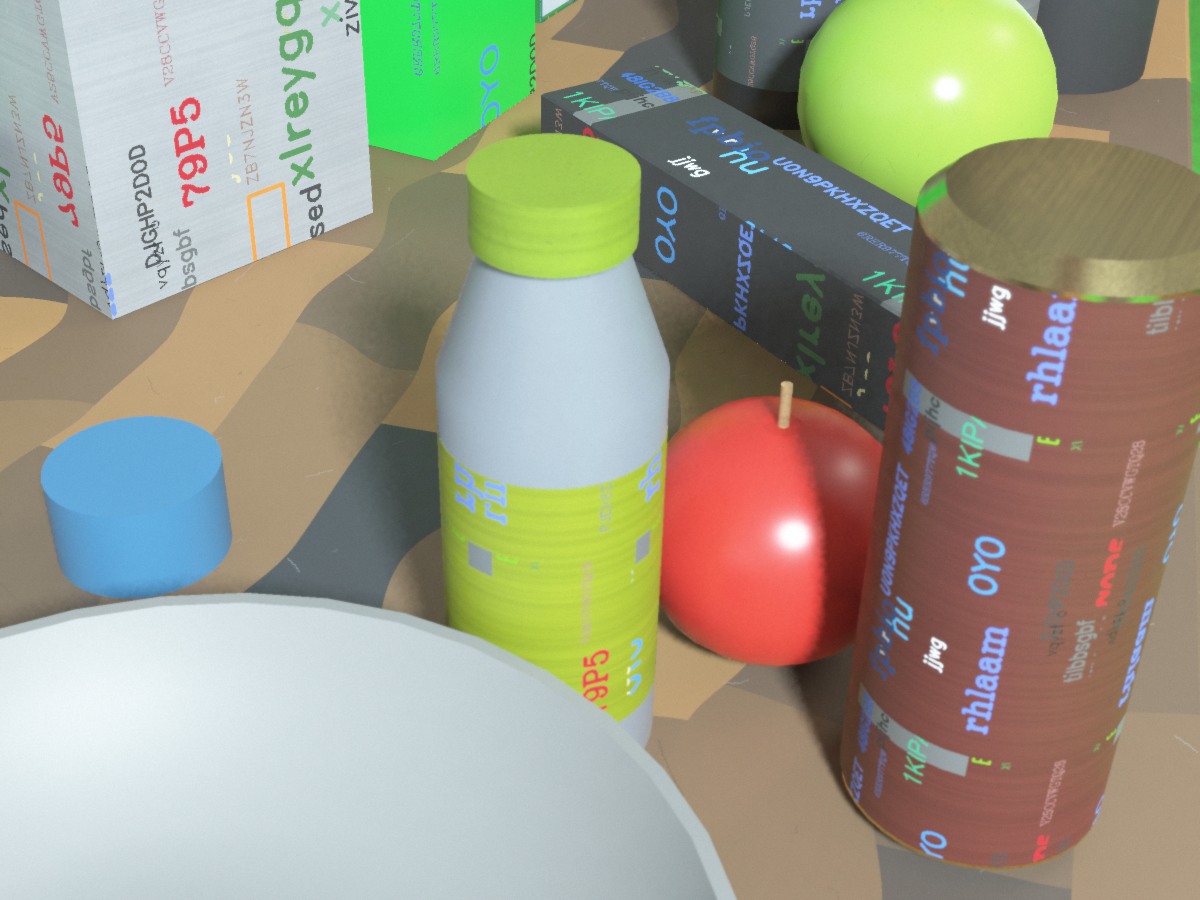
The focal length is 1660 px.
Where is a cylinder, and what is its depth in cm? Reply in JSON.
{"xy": [137, 506], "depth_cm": 37.8}
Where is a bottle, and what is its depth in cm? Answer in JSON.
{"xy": [556, 423], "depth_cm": 28.9}
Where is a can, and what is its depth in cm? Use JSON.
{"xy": [1024, 494], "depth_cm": 27.1}
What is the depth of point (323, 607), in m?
0.323
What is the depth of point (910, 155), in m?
0.513
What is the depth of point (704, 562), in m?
0.344
